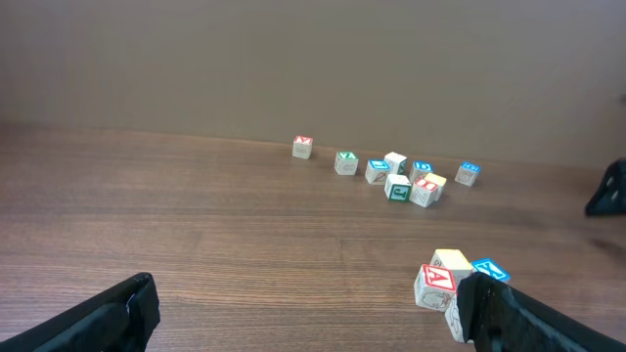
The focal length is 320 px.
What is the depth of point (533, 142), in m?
0.666
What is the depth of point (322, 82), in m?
0.577
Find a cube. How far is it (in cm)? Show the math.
Location: (433, 286)
Edges: (430, 308), (439, 267)
Span in the image = sqrt((439 - 430)**2 + (308 - 267)**2) = 42 px
Physical span ~ 4.1 cm
Depth = focal length * physical span / span in the image = 320 * 4.1 / 42 = 31.2 cm
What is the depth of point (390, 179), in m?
0.480
